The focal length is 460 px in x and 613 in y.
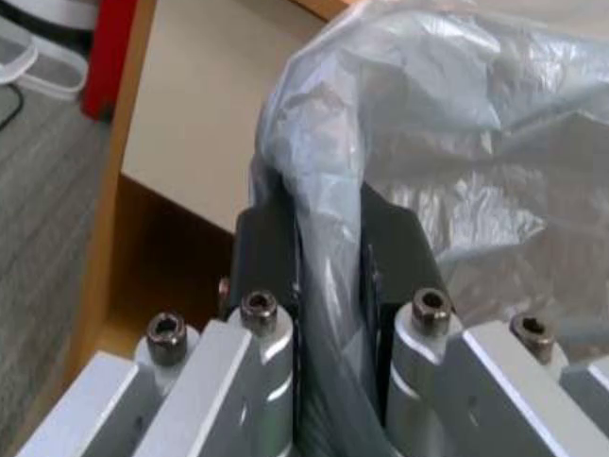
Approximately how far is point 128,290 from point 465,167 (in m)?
0.48

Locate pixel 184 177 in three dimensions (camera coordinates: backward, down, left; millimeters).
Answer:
(-344, -29, 93)

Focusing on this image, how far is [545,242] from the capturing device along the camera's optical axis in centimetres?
16.2

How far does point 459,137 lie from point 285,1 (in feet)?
0.58

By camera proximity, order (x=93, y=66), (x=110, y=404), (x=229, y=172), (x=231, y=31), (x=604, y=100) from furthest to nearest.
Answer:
(x=93, y=66)
(x=229, y=172)
(x=231, y=31)
(x=604, y=100)
(x=110, y=404)

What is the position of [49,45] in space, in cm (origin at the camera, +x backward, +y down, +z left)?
(-88.4, -28.1, 52.4)

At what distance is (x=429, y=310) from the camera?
0.290 feet

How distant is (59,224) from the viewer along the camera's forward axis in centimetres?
65.2

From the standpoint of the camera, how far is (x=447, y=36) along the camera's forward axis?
12.7cm

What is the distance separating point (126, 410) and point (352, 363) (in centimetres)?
4.7

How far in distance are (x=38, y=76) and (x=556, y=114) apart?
36.22 inches

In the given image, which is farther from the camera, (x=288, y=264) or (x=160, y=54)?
(x=160, y=54)

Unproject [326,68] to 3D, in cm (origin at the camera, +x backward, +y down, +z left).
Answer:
(-11.7, -3.1, -0.5)

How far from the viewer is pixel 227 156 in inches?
13.21

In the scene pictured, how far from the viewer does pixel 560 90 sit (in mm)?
139

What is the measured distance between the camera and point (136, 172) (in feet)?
1.13

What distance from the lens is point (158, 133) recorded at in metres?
0.33

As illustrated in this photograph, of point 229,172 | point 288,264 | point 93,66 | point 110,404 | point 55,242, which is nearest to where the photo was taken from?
point 110,404

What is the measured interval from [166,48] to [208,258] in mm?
370

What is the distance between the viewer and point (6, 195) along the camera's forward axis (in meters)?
0.64

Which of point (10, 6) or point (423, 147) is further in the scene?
point (10, 6)

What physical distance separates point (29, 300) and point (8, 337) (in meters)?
0.05

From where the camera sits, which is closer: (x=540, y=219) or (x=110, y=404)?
(x=110, y=404)
